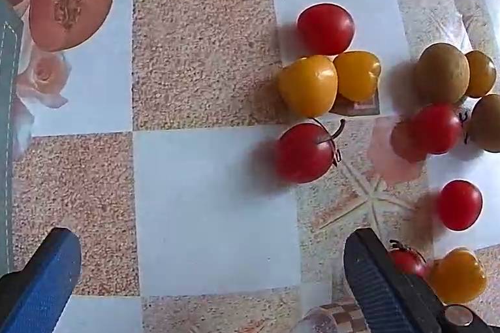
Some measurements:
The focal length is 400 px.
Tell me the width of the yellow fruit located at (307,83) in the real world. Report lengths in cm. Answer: 2.3 centimeters
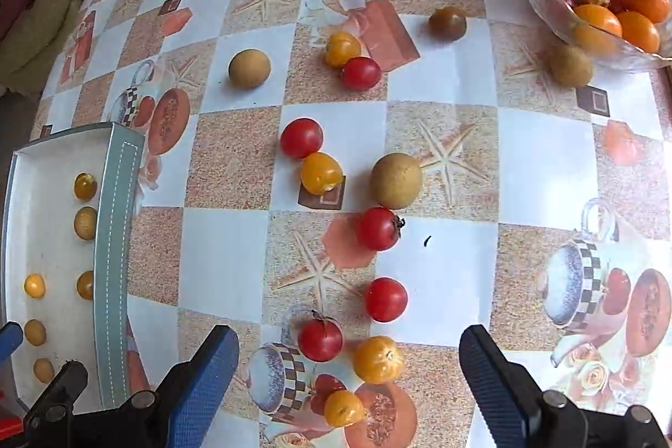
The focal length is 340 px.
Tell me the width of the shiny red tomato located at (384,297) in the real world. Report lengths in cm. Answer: 2.1 centimeters
